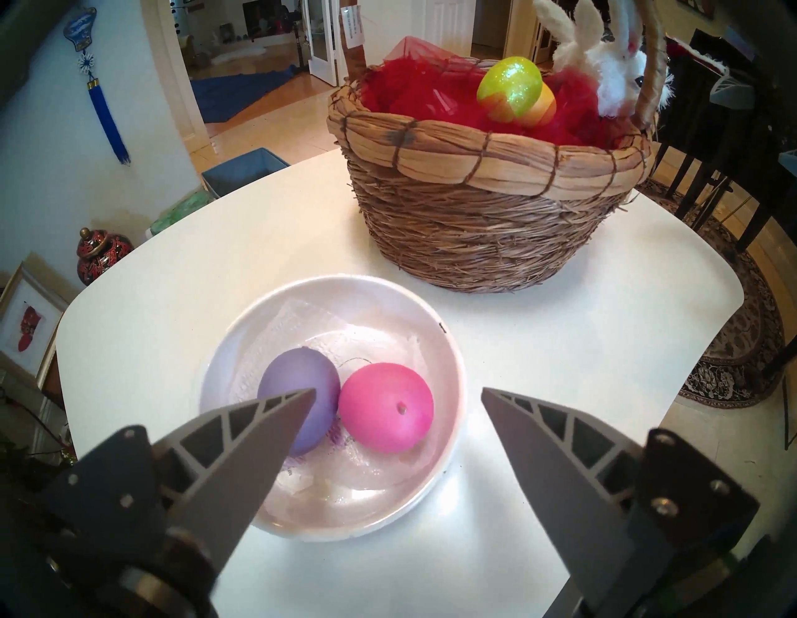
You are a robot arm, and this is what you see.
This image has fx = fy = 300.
Question: Judging by the image, how wide do you think the pink egg near (386,404) is? Use inches. Format: JSON
Answer: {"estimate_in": 1.7}

Question: Which is closer to the camera if you compare the tan wicker basket near (469,209) and the pink egg near (386,404)? Format: JSON
Answer: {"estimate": "pink egg"}

Question: Please tell me the depth of the purple egg near (303,368) as seen from the camera. Use inches. Format: JSON
Answer: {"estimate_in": 5.7}

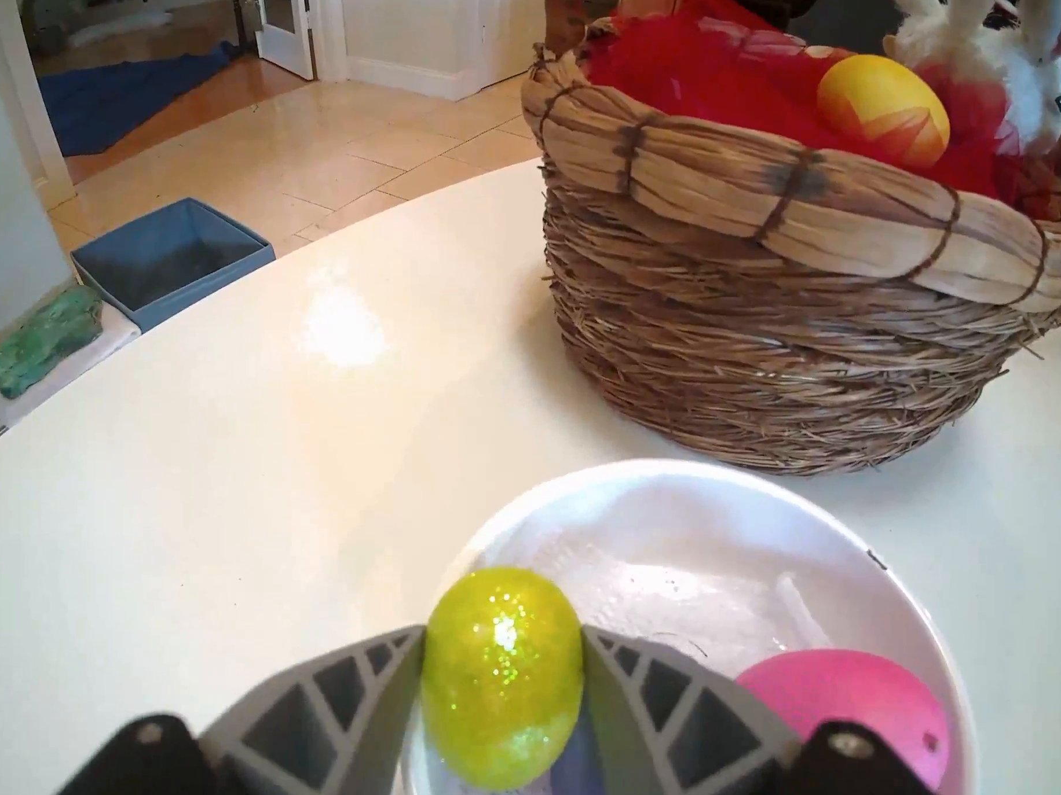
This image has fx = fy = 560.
Question: Which is closer to the camera if you compare the yellow egg near (877,100) and the pink egg near (810,686)? Format: JSON
Answer: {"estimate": "pink egg"}

Question: Please tell me the depth of the glittery green easter egg near (501,662) as seen from the camera. Use inches. Format: JSON
Answer: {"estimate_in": 4.1}

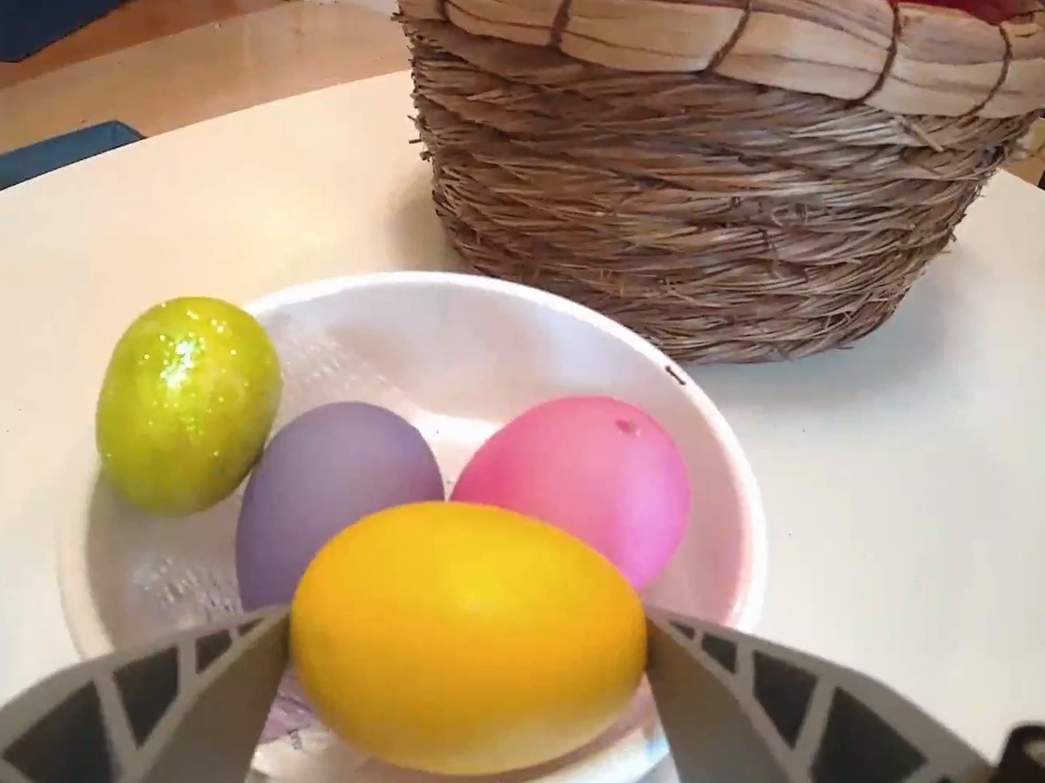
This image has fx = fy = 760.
Question: Which is closer to the camera if you compare the pink egg near (590,462) and the yellow egg near (464,640)? Format: JSON
Answer: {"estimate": "yellow egg"}

Question: Please tell me the depth of the white bowl near (457,353) as seen from the camera. Use inches. Format: JSON
Answer: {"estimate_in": 8.2}

